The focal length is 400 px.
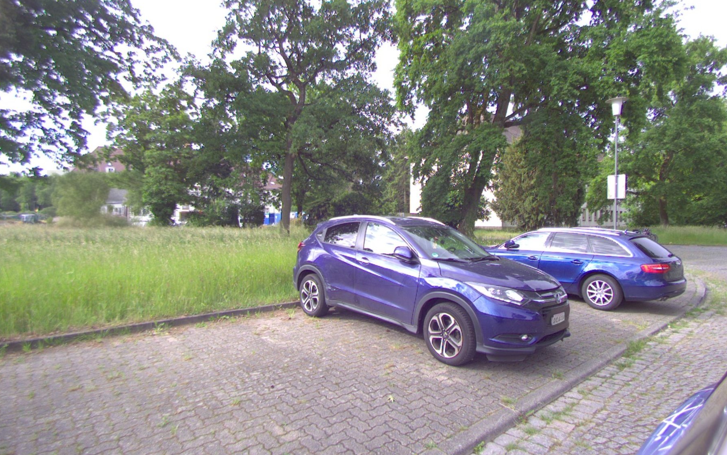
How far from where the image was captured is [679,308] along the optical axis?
7.62m

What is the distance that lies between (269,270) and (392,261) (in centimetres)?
342

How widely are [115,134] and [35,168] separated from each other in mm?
25412

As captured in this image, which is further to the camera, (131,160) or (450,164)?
(131,160)

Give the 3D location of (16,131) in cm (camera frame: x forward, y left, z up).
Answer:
(2092, 1855, 494)

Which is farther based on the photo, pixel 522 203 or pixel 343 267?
pixel 522 203

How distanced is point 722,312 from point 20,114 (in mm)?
29528

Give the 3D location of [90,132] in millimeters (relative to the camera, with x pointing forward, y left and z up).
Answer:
(22478, 15629, 5236)

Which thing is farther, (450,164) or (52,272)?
(450,164)

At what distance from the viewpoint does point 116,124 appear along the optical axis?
43.5 metres

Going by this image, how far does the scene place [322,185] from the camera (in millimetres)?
31391

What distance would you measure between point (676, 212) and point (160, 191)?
194 ft

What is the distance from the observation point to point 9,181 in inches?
889

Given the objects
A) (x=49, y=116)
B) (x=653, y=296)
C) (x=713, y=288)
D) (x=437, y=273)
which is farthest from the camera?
(x=49, y=116)

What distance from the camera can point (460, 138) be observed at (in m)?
24.2

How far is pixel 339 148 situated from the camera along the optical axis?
25548 millimetres

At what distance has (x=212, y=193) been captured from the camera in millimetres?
44906

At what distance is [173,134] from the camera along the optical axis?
4303cm

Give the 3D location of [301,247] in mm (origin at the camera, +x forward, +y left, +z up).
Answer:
(6698, 1034, -317)

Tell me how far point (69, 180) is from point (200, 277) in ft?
291

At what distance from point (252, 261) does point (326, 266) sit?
2.49 meters

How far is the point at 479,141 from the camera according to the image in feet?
74.3

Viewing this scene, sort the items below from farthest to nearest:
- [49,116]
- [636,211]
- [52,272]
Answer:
[636,211] > [49,116] > [52,272]
